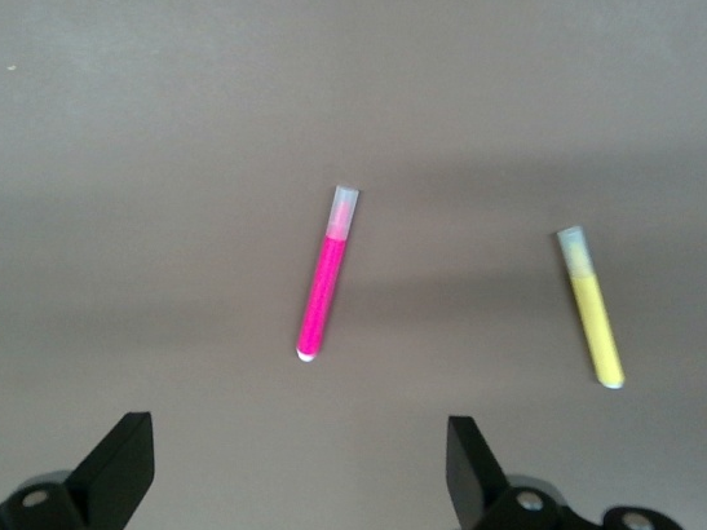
For someone facing the lens head-on, which arm, left or right, could reach the yellow pen at <571, 237> without crossing their body?
Answer: Left
Is it wrong to say the magenta pen at <332, 248> isn't to the right of the yellow pen at <571, 237>?
Answer: No
